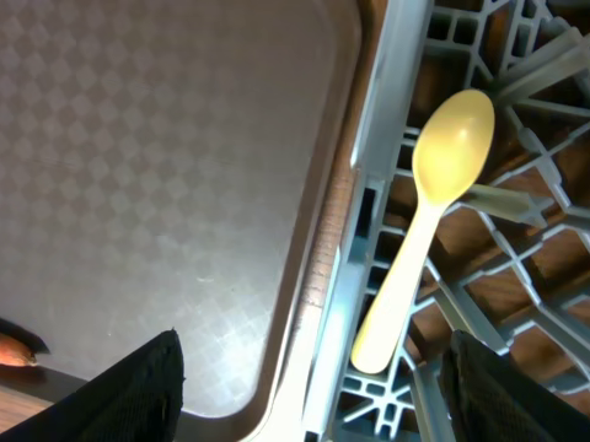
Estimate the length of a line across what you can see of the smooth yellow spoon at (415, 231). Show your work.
Physical size ≈ 15.4 cm
Edge pixels: (355, 367), (478, 91)
Size in pixels = √((478 - 355)² + (367 - 91)²) = 302 px
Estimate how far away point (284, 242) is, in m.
0.237
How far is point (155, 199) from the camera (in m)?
0.245
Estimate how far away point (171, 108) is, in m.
0.237
